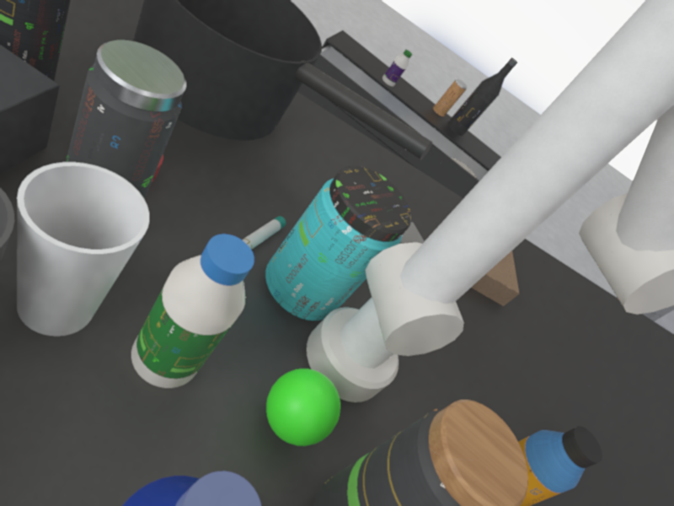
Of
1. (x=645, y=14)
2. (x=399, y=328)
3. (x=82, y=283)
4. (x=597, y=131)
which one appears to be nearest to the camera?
(x=645, y=14)

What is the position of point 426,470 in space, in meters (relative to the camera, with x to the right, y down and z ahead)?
(0.050, 0.121, 0.284)

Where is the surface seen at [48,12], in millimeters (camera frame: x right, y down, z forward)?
(-239, -199, 423)

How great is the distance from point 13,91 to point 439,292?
350 mm

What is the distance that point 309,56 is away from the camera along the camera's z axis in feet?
2.087

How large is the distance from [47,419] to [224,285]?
0.144 meters

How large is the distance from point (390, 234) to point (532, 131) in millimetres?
142

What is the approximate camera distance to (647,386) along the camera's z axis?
2.491 ft

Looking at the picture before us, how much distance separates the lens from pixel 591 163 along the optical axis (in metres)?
0.286

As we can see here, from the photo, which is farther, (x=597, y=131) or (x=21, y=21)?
(x=21, y=21)

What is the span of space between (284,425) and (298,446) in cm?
4.5

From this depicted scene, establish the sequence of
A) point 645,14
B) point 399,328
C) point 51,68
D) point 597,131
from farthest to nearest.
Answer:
1. point 51,68
2. point 399,328
3. point 597,131
4. point 645,14

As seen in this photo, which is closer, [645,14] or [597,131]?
[645,14]

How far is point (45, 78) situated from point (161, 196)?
0.442ft

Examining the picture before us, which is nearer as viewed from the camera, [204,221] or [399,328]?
[399,328]

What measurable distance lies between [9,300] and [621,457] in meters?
0.663

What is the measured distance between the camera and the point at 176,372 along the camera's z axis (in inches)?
14.21

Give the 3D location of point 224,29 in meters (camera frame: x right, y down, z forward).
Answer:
(-0.152, -0.301, 0.691)

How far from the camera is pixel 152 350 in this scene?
0.350 meters

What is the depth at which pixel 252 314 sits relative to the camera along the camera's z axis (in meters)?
0.460

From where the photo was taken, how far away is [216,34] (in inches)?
19.79

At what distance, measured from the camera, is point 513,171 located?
0.308m

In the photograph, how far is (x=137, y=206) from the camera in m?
0.329
